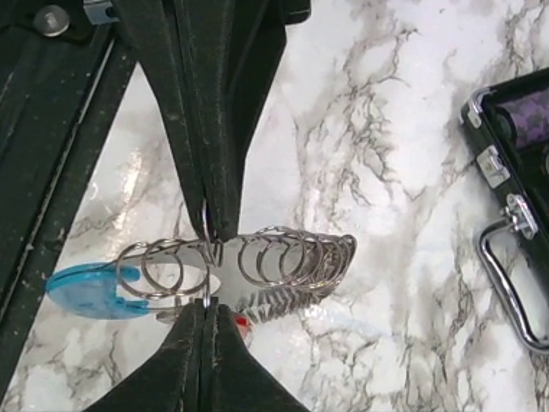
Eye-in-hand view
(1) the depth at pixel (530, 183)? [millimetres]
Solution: Looks like 433 mm.
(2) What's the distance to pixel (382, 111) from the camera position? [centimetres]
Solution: 48.6 cm or so.
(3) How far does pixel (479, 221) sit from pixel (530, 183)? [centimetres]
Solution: roughly 4.9 cm
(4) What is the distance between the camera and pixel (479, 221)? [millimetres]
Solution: I'd say 463 mm.
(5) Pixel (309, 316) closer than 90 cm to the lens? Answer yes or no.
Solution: Yes.
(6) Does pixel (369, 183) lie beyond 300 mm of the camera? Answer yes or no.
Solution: Yes.
